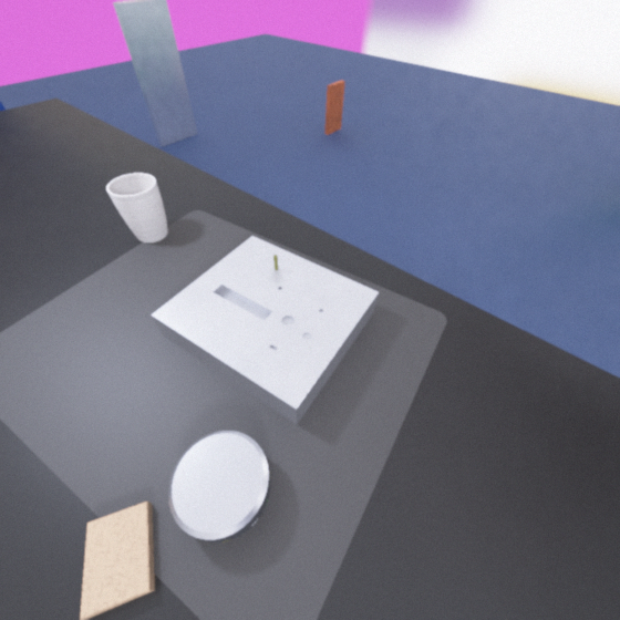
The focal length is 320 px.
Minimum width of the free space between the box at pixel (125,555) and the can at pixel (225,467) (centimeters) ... 2.3
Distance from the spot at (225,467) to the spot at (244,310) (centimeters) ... 17.5
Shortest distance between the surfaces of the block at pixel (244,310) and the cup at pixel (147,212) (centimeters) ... 15.3
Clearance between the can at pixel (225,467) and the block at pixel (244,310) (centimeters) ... 4.3
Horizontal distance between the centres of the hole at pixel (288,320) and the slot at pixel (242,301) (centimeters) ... 6.6
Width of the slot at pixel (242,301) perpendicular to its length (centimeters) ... 1.7
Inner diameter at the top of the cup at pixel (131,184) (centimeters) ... 6.4
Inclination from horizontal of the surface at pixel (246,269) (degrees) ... 0
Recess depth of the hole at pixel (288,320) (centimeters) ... 0.5
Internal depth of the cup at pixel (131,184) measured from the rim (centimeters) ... 8.7
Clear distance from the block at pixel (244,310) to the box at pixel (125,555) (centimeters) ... 13.2
